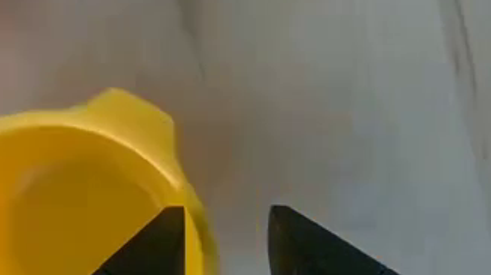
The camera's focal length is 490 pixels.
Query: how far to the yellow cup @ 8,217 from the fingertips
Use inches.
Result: 2.7
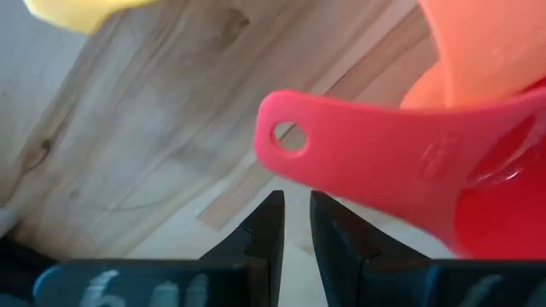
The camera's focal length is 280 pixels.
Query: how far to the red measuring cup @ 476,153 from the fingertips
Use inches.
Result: 2.4
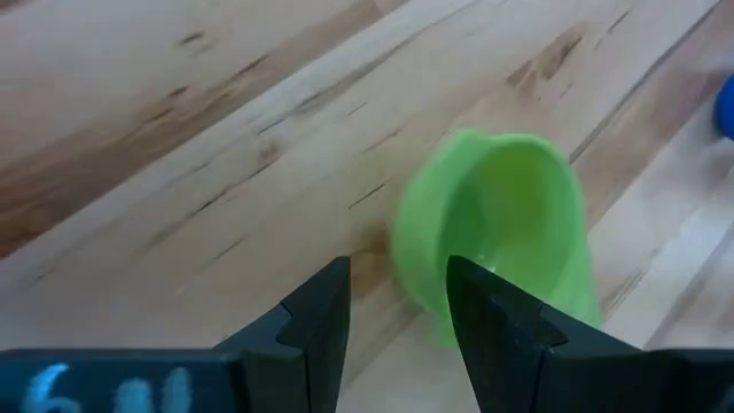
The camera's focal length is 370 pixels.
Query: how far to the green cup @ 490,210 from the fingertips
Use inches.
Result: 2.2
